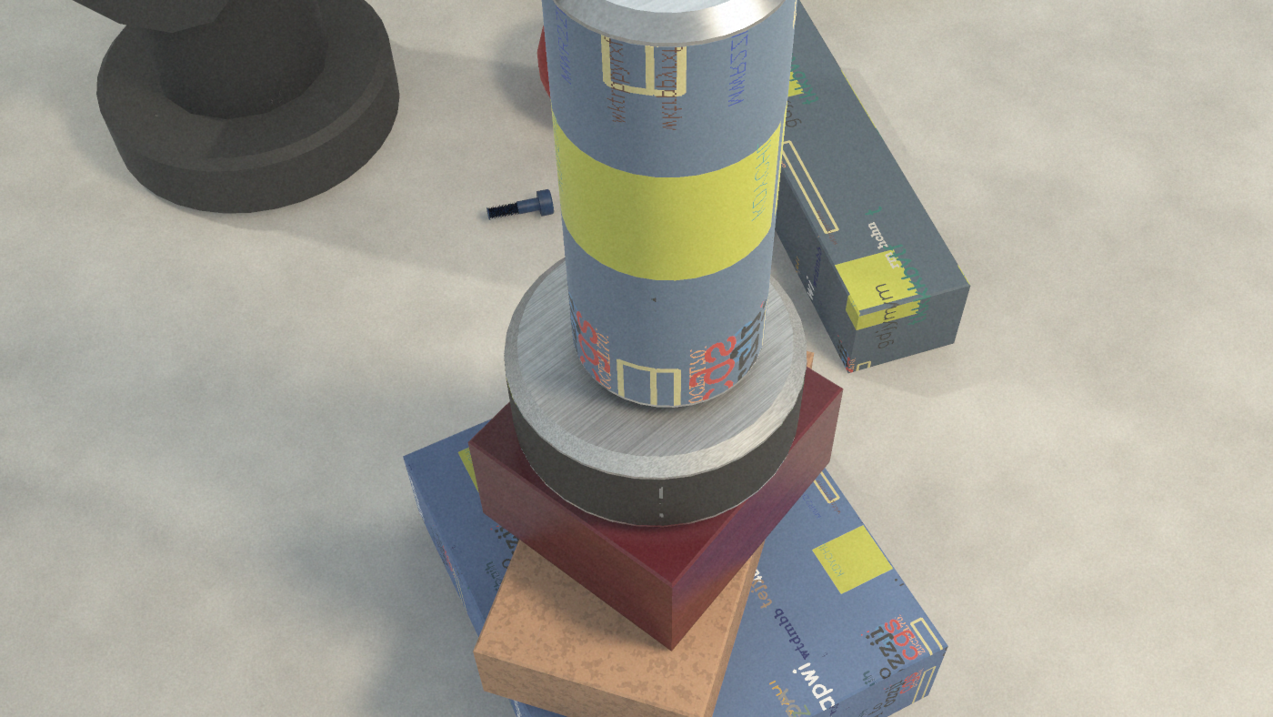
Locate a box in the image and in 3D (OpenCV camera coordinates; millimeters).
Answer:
[858, 222], at (90, -55, 560)

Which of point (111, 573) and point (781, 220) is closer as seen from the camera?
point (111, 573)

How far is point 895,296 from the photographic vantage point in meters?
0.538

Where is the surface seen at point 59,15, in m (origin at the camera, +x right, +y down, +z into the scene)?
(-0.293, -0.174, 0.702)

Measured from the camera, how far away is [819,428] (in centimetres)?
41.9

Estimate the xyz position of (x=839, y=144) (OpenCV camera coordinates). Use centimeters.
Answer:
(8.6, -9.1, 58.6)

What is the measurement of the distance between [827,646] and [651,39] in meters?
0.249

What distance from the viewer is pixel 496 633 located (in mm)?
420

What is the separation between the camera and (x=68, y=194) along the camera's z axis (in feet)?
2.069

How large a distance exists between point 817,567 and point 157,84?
1.218ft

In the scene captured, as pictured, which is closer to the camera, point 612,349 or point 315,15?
point 612,349

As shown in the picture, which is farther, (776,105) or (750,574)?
(750,574)

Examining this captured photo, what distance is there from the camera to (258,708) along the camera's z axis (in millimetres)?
487

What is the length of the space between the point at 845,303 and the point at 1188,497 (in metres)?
0.150

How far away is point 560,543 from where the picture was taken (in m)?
0.415

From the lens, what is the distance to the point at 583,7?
10.55 inches

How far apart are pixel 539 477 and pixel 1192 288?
1.085 ft

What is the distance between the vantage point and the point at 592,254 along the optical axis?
0.327 metres
